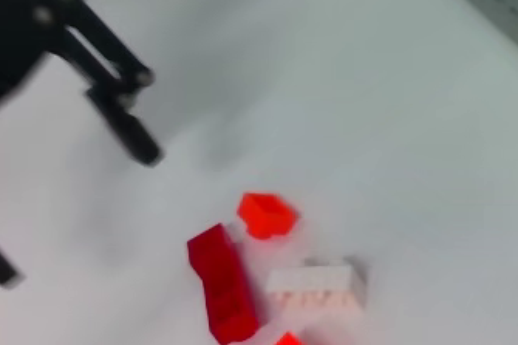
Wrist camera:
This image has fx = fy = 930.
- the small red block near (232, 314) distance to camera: 0.324 m
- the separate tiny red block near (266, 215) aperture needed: 0.022 m
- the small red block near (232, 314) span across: 0.015 m
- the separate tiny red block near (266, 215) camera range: 0.345 m
